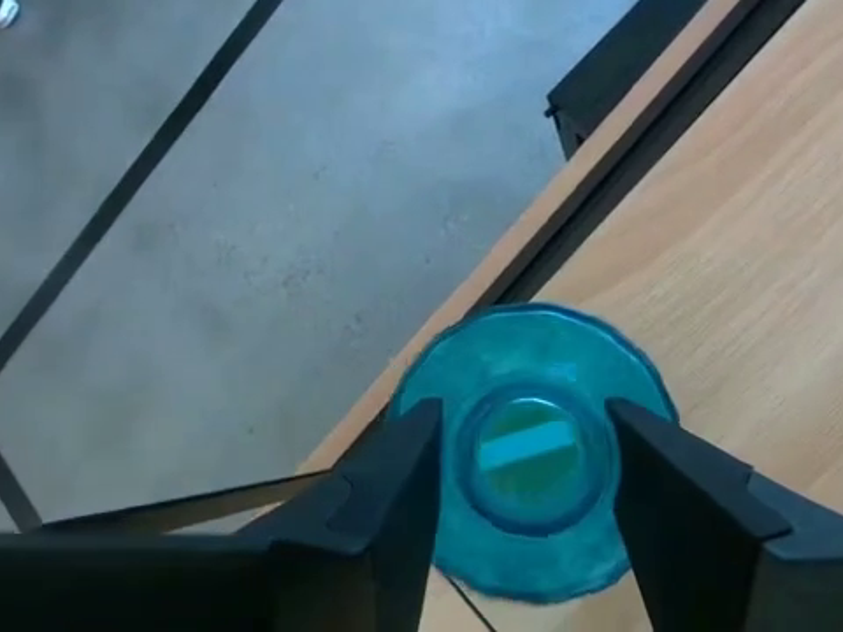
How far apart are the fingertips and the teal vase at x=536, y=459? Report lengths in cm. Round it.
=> 1cm
